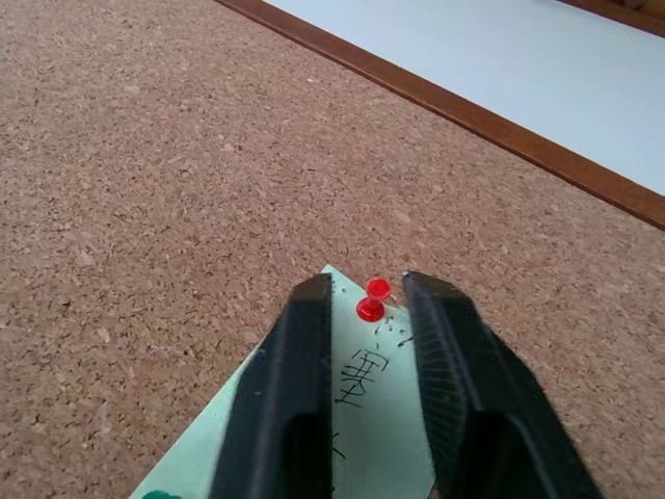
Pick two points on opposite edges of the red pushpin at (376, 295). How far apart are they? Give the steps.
Actual span ≈ 1.2 cm
Edge pixels: (365, 320), (384, 280)
Span in pixels = √((384 - 365)² + (320 - 280)²) = 44 px
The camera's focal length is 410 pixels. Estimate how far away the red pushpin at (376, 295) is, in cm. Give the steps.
Depth = focal length · actual span / span in pixels = 410 · 1.2 / 44 = 11.2 cm
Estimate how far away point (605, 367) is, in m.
0.110
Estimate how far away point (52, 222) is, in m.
0.119
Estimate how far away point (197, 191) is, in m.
0.133
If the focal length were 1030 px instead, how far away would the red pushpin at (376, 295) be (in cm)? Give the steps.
Depth = focal length · actual span / span in pixels = 1030 · 1.2 / 44 = 28.1 cm
